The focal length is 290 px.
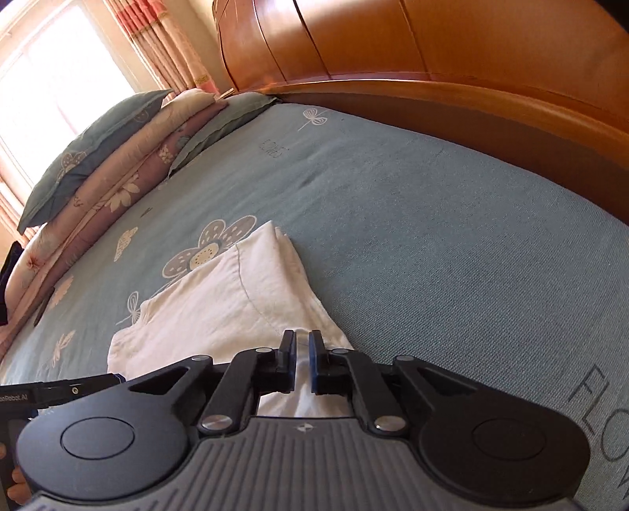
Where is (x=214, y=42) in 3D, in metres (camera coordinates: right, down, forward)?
(-0.700, -1.793, 1.709)

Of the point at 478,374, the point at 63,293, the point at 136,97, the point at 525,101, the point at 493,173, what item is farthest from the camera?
the point at 136,97

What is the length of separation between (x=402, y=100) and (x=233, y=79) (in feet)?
4.18

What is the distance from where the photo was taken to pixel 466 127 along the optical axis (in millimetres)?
235

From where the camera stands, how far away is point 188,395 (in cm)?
6.7

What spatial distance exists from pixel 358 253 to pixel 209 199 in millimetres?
330

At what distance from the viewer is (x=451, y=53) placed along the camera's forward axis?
19.9cm

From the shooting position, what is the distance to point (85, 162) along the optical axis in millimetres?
720

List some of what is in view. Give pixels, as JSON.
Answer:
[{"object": "curtained window", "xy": [59, 66]}]

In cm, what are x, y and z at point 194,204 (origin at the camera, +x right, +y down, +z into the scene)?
(-19.2, -11.6, 48.3)

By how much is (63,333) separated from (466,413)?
0.67 metres

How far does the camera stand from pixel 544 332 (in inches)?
4.63

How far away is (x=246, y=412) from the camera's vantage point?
0.06m

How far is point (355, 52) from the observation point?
335 mm

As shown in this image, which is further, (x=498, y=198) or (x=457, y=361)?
(x=498, y=198)

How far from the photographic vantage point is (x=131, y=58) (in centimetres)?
157.8

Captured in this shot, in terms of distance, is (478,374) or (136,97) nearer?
(478,374)

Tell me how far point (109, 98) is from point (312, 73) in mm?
2343
